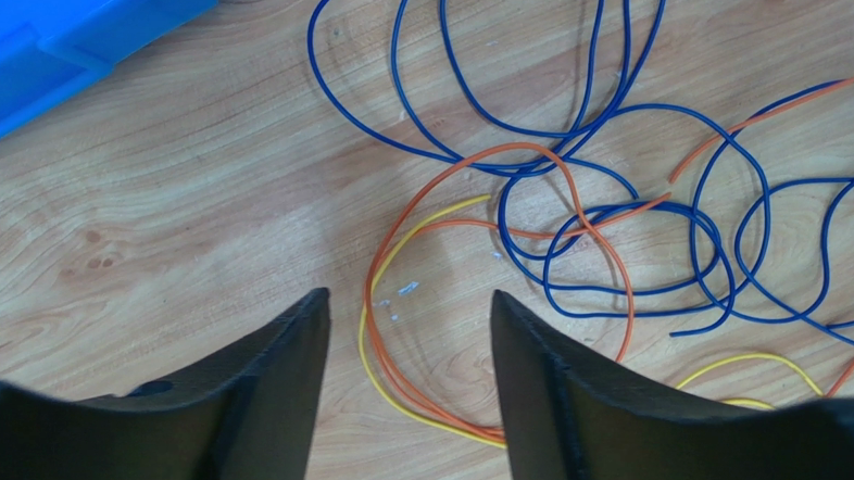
Horizontal alignment with the blue bin seen at (40, 35) requires moving which way, left or right?
left
Need depth of the blue bin seen at (40, 35) from the camera. (Unit: centimeters) Number only.
11.7
